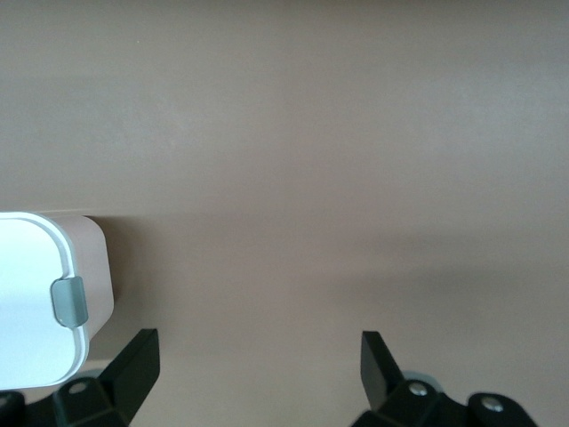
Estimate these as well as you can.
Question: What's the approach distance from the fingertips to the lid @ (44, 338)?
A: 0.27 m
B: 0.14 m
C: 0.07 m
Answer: A

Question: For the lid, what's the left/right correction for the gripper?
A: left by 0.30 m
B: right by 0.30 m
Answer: A

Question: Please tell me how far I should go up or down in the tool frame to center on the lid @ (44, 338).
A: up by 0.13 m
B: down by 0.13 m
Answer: B

